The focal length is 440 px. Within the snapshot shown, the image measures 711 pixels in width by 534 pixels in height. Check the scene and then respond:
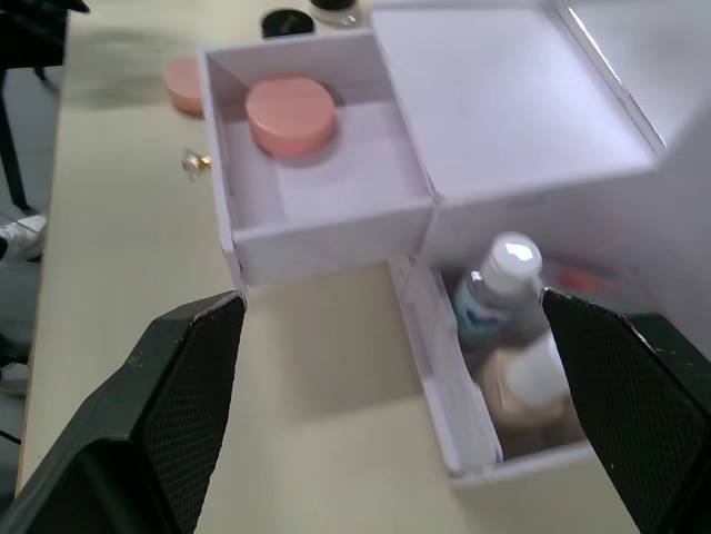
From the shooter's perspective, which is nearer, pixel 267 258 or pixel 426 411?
pixel 267 258

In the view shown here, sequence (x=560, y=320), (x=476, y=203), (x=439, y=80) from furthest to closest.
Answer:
(x=439, y=80) > (x=476, y=203) > (x=560, y=320)

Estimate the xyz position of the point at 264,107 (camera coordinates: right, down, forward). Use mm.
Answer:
(-55, -94, 264)

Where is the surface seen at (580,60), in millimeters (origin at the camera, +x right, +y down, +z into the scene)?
(138, -125, 269)

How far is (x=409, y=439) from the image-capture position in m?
0.264

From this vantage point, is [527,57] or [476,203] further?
[527,57]

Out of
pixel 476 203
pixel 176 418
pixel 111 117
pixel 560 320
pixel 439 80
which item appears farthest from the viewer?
pixel 111 117

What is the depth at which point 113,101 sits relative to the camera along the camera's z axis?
0.384 meters

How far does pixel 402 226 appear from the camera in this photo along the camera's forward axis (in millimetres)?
225

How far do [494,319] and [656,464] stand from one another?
0.537 feet

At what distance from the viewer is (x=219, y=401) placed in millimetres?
82

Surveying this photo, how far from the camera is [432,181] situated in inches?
8.28

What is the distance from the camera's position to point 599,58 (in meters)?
0.263

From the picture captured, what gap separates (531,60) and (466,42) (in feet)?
0.136

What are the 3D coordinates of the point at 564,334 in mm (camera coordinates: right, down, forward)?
(44, 15, 93)

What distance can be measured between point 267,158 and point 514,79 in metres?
0.153

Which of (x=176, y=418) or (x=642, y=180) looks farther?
(x=642, y=180)

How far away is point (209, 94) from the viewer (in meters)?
0.240

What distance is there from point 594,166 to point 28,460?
0.348m

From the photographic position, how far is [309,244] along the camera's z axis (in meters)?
0.218

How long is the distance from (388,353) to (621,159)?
0.175 meters

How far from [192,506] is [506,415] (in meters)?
0.177

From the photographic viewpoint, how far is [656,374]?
65 millimetres
